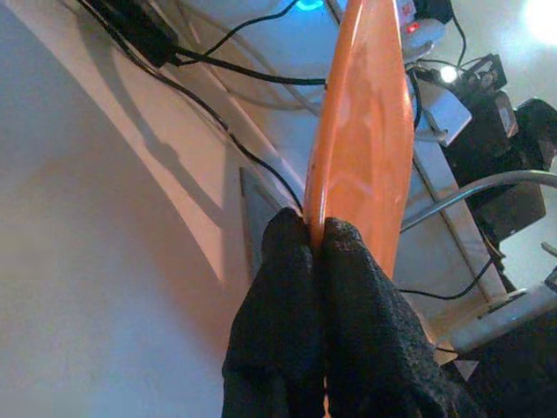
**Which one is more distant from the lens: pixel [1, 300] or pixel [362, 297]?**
pixel [1, 300]

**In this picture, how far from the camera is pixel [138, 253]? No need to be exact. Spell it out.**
nineteen centimetres

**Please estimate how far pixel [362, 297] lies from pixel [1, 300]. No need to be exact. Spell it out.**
twelve centimetres

